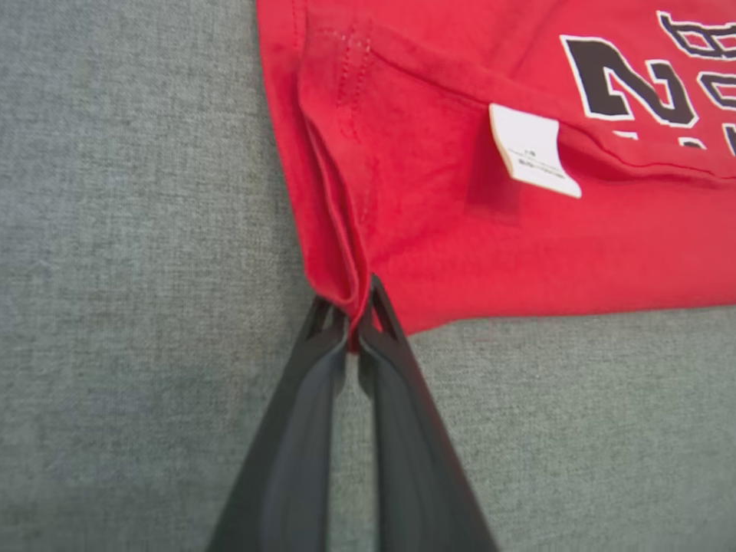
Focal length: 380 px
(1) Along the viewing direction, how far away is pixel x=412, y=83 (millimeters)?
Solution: 117 millimeters
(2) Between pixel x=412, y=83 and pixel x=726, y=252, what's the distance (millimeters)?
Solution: 169 millimeters
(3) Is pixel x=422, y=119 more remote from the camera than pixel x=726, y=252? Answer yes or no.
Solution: no
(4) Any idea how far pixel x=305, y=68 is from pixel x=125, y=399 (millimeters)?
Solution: 103 millimeters
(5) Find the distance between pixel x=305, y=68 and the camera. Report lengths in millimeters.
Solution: 106 millimeters
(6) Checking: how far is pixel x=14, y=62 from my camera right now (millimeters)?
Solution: 89 millimeters
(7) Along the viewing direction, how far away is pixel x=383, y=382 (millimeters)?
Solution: 71 millimeters
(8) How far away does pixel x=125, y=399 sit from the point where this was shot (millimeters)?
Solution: 89 millimeters
